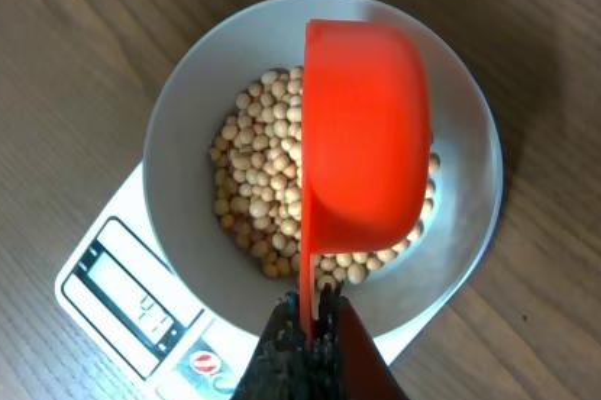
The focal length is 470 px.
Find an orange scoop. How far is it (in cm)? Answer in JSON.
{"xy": [364, 102], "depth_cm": 9.8}
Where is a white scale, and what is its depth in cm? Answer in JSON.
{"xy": [180, 351], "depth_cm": 23.1}
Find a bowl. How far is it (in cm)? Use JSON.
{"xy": [254, 42], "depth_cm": 17.7}
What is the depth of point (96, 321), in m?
0.242
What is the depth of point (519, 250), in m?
0.222
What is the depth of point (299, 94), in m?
0.192
